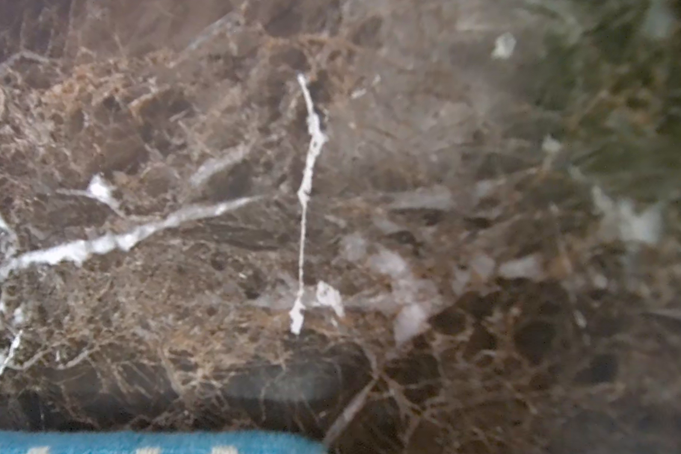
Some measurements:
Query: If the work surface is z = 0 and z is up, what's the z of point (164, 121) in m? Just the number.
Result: 0.000
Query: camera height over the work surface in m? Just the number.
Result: 0.089
